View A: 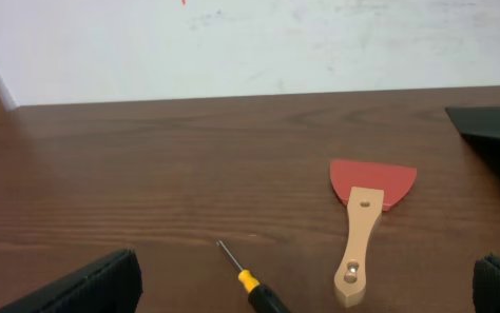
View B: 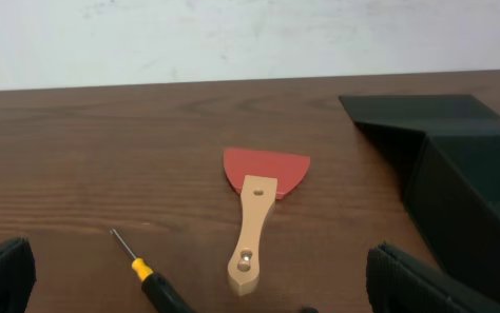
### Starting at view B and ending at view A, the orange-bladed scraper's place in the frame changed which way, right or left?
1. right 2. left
1.

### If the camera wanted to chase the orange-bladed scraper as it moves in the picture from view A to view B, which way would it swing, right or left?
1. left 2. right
1.

